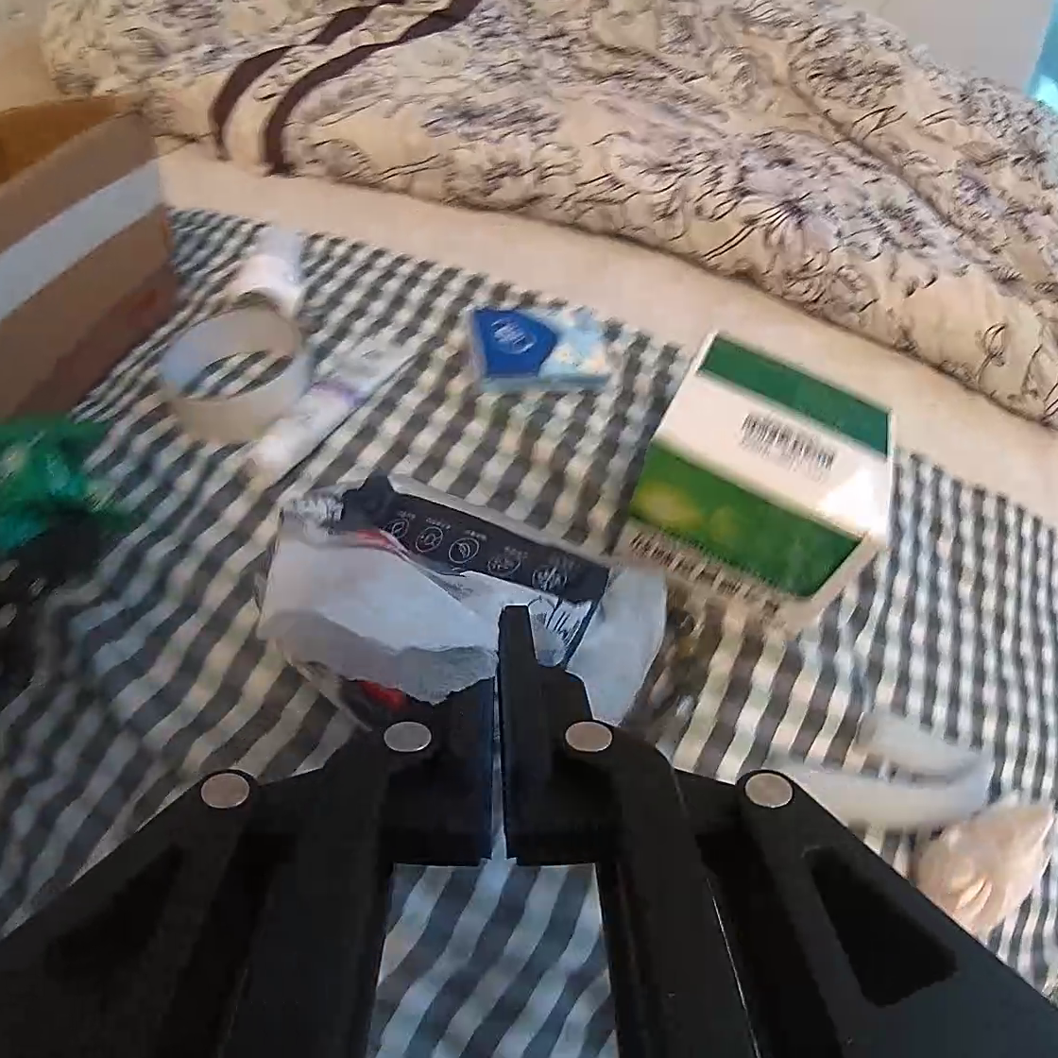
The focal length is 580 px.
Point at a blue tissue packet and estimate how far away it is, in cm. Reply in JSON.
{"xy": [521, 349], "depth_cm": 30.1}
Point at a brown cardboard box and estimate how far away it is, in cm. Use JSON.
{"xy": [70, 285], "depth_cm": 24.1}
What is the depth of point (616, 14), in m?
0.56
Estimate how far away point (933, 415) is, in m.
0.33
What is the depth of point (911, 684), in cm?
21.2
